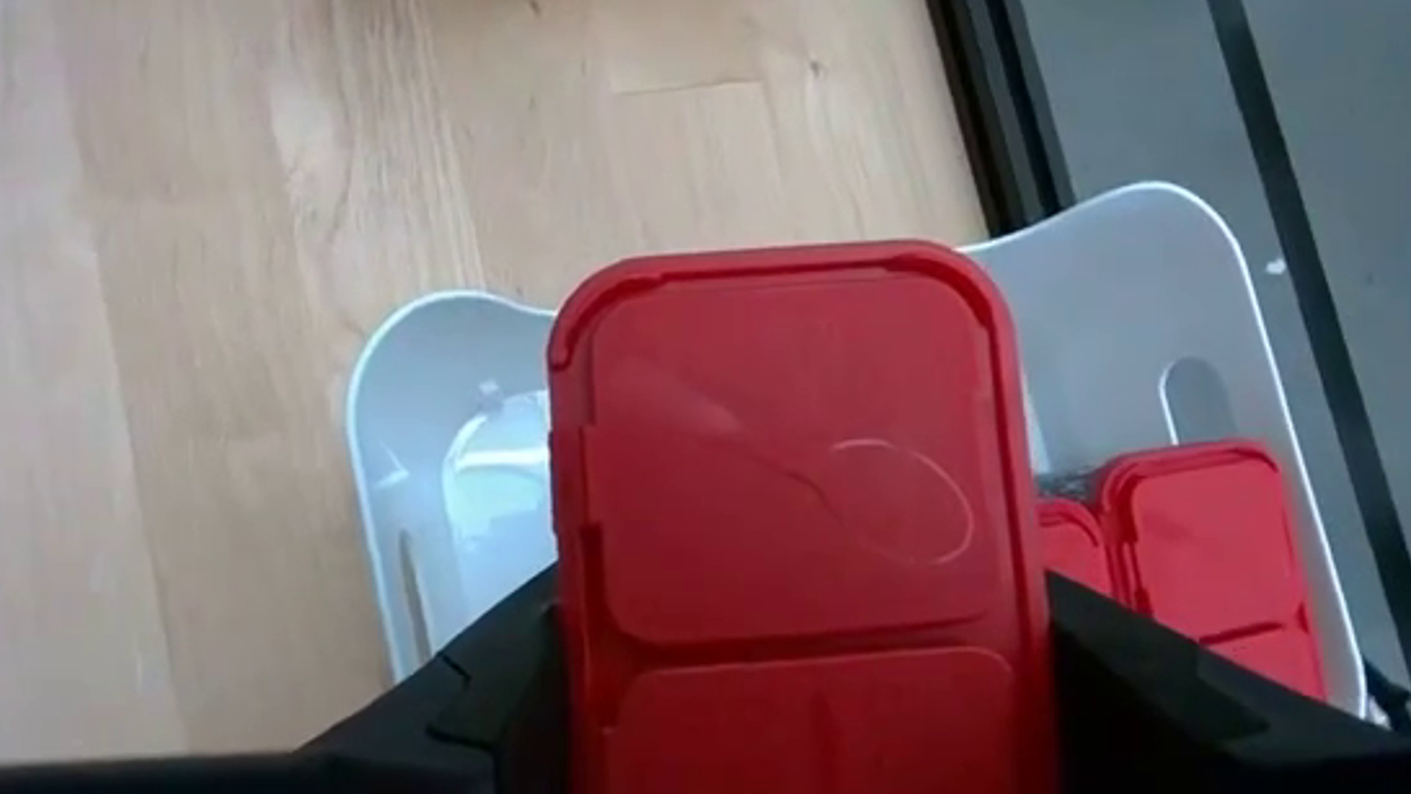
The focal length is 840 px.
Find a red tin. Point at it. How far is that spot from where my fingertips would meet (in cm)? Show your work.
Where the fingertips would meet: at (791, 584), depth ~ 10.9 cm
Red tin: at (794, 567), depth ~ 7.5 cm
Ahead = object depth - fingertip depth = 7.5 - 10.9 = -3.4 cm
Right of the fingertips ~ -0.3 cm
Down from the fingertips ~ -0.7 cm
Distance = sqrt(ahead**2 + right**2 + down**2) = sqrt((-3.4)**2 + (-0.3)**2 + (-0.7)**2) = 3.5 cm
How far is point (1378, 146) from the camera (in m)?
1.467
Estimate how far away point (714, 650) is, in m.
0.074
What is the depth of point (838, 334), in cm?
7.7
